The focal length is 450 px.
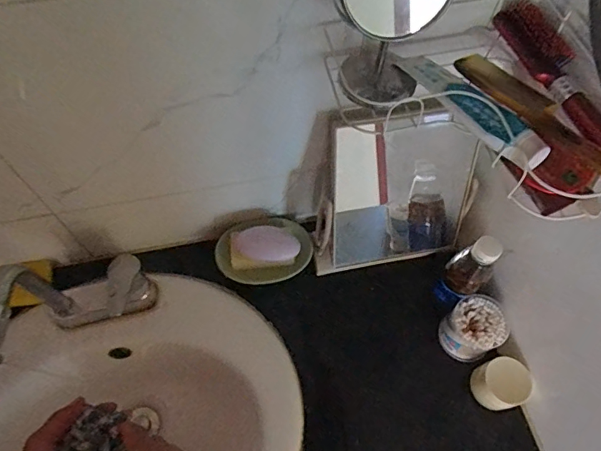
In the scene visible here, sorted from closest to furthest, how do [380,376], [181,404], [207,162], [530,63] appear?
[530,63]
[207,162]
[380,376]
[181,404]

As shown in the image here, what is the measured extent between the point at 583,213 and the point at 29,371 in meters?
0.711

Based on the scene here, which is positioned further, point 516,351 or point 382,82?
point 516,351

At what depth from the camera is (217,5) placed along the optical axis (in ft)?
1.331

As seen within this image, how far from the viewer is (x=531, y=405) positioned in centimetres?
60.7

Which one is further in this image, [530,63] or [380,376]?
[380,376]

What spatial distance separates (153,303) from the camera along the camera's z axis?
687 millimetres

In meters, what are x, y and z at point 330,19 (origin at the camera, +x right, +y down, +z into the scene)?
(0.029, -0.199, 0.433)

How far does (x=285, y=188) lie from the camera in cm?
67.5

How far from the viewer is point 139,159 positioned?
557 millimetres

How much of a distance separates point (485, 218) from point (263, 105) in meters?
0.352

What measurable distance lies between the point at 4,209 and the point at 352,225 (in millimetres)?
656

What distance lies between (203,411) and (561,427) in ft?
1.626

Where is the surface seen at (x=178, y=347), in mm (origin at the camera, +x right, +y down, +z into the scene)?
(-186, 187, 689)

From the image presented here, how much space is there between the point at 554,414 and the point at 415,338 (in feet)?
0.645

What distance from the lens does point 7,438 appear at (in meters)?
0.623

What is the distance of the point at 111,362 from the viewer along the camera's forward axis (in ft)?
2.261

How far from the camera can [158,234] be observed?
71.2 cm

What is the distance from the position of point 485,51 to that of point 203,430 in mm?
644

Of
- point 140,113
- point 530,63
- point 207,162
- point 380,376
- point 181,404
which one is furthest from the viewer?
point 181,404

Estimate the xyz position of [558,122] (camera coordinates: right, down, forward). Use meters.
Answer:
(0.228, -0.091, 0.399)

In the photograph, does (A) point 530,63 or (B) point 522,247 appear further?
(B) point 522,247

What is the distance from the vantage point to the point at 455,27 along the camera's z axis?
1.575ft
